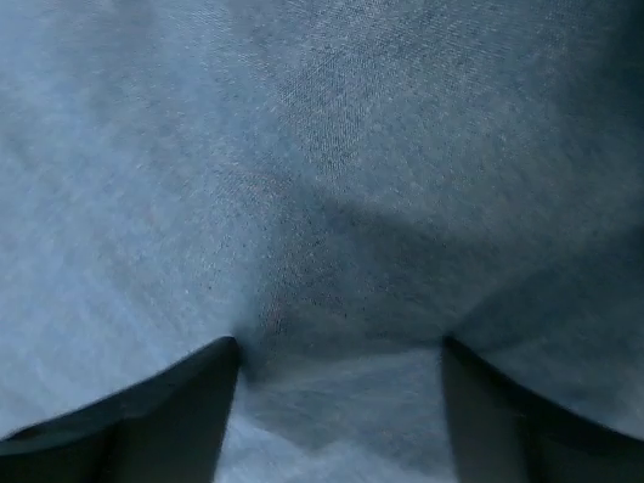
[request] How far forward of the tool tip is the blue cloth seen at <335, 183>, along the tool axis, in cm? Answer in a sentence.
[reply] Only counting the approach direction, the blue cloth seen at <335, 183> is forward of the fingertip plane by 2.2 centimetres.
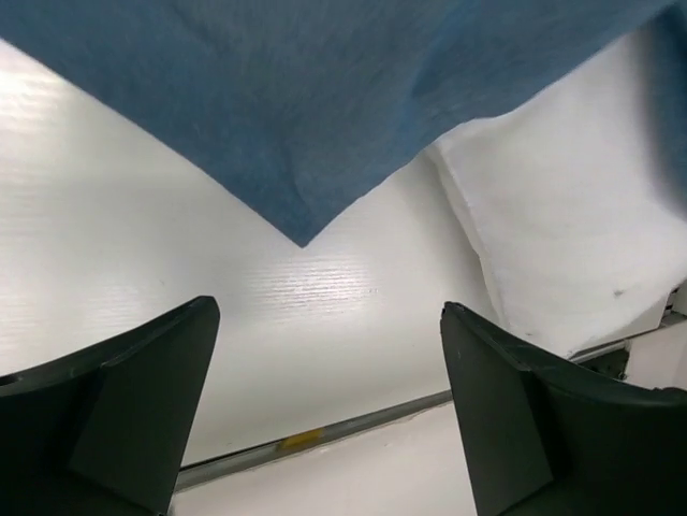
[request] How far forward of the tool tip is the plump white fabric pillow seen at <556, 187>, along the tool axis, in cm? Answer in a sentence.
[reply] Only counting the approach direction, the plump white fabric pillow seen at <556, 187> is forward of the fingertip plane by 9.6 centimetres.
